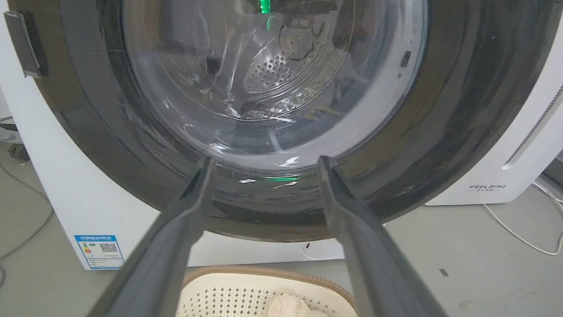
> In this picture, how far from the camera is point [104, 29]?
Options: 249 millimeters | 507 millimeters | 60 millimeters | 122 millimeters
249 millimeters
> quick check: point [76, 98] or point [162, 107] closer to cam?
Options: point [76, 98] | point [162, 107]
point [76, 98]
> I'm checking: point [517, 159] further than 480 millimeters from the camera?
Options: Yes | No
Yes
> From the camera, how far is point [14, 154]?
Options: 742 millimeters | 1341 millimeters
742 millimeters
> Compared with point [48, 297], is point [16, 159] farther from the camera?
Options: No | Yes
Yes
